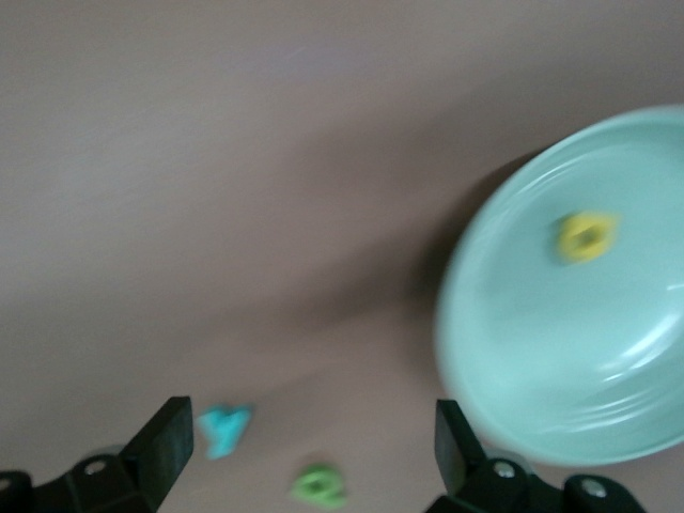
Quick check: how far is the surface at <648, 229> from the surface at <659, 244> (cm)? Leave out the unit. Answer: 1.2
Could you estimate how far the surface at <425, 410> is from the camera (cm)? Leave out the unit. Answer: 25.8
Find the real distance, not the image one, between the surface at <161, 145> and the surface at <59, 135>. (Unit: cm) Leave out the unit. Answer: 5.0
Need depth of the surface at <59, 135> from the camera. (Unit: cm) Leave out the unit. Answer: 20.2
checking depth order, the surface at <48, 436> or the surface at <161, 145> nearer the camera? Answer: surface at <161, 145>
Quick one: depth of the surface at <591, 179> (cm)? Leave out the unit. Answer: 21.3
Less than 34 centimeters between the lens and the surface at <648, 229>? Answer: yes
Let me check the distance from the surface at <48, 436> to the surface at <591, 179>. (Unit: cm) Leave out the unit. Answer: 34.5
